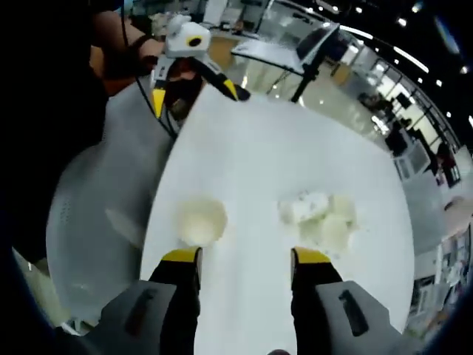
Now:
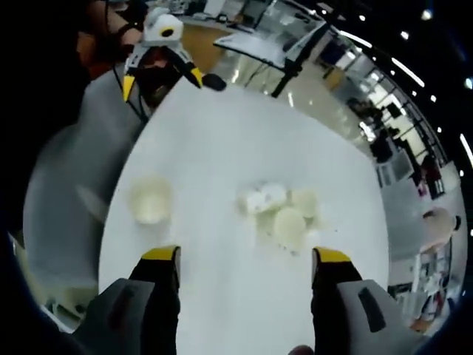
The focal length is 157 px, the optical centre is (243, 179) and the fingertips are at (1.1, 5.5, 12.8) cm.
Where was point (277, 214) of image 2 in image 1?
[322, 222]
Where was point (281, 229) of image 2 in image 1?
[326, 236]
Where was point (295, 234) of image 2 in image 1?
[339, 239]
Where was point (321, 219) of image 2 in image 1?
[357, 221]
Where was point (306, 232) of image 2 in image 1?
[348, 236]
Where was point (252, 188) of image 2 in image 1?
[296, 198]
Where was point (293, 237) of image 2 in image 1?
[336, 242]
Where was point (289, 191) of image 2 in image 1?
[330, 198]
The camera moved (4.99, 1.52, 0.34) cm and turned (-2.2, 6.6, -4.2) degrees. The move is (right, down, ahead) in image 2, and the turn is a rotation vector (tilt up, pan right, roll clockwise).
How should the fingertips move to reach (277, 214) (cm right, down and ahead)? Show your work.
In image 1: (322, 222)
Lens distortion: too large to triangulate
Depth: about 26.3 cm
Right of the camera: about 5.8 cm
Down from the camera: about 6.0 cm
From the fingertips = (right, down, depth) - fingertips = (5.8, 6.0, 26.3) - (1.1, 5.5, 12.8) = (4.7, 0.5, 13.5) cm
Between the fingers? no
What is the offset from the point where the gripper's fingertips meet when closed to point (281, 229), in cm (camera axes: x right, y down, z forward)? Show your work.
In image 1: (326, 236)
Lens distortion: too large to triangulate
Depth: about 25.2 cm
Right of the camera: about 6.4 cm
Down from the camera: about 8.5 cm
From the fingertips = (right, down, depth) - fingertips = (6.4, 8.5, 25.2) - (1.1, 5.5, 12.8) = (5.3, 3.0, 12.4) cm
Between the fingers? no
